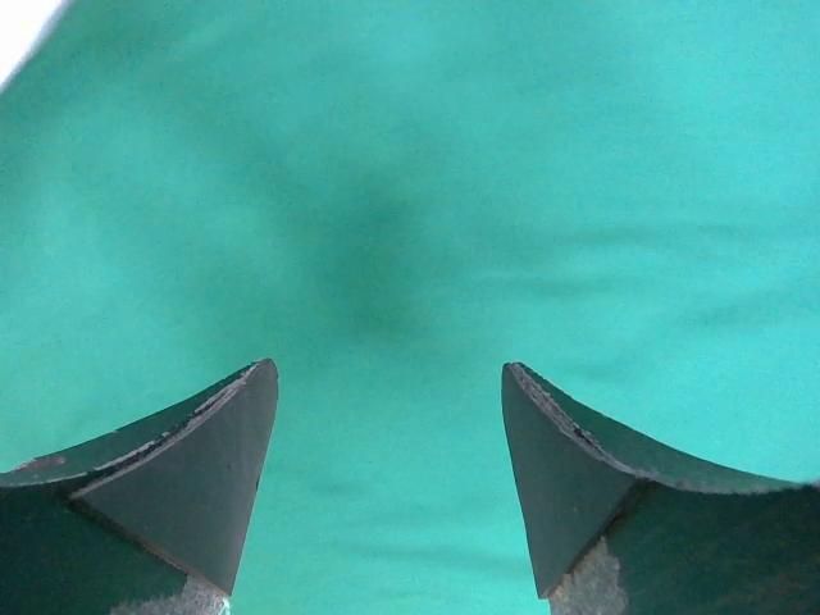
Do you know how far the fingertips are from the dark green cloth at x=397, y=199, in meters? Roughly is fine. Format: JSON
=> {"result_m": 0.11}
